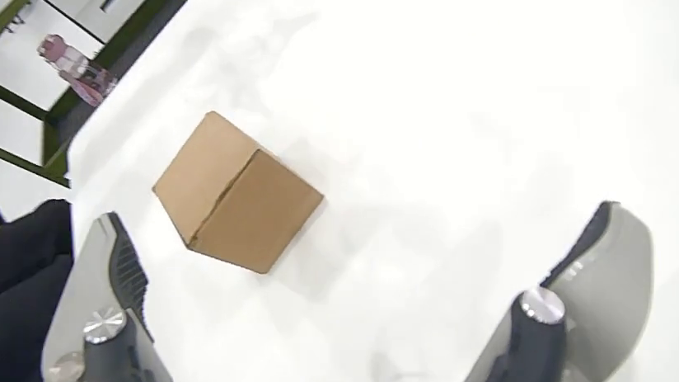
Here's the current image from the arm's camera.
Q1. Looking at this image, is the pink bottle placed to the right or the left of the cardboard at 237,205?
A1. left

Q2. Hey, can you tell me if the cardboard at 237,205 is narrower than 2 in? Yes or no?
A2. no

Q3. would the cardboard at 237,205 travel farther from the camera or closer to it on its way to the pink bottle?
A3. farther

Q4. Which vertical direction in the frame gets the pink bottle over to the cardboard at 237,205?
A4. down

